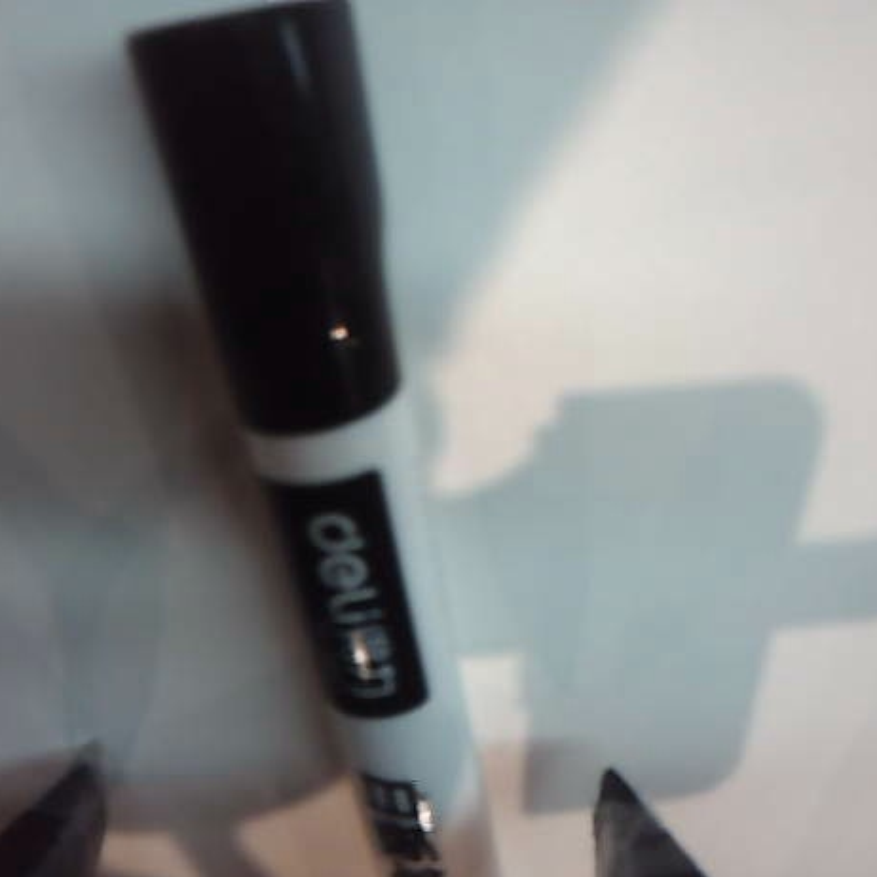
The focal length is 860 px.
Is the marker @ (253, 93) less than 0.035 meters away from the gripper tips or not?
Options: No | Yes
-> No
